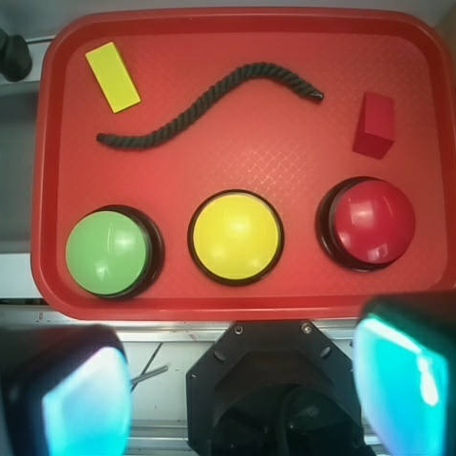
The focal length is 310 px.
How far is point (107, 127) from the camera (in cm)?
29.8
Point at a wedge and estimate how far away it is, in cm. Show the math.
Position in the image: (112, 76)
Edge pixels: (98, 47), (128, 108)
Size in the image = sqrt((128 - 98)**2 + (108 - 47)**2) = 68 px
Physical size ~ 6.4 cm
Depth = focal length * physical size / size in the image = 310 * 6.4 / 68 = 29.2 cm
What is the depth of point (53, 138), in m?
0.290
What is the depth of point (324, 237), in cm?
28.2
